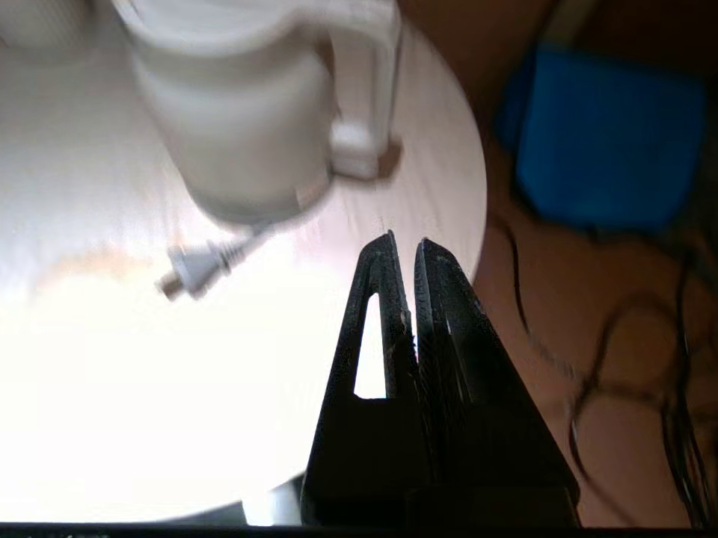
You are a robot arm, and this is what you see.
Operator: Is the blue cloth at column 599, row 124's width under 10 centimetres?
Robot: no
Operator: Which one is more in the foreground, the kettle at column 233, row 77 or the blue cloth at column 599, row 124?
Robot: the kettle
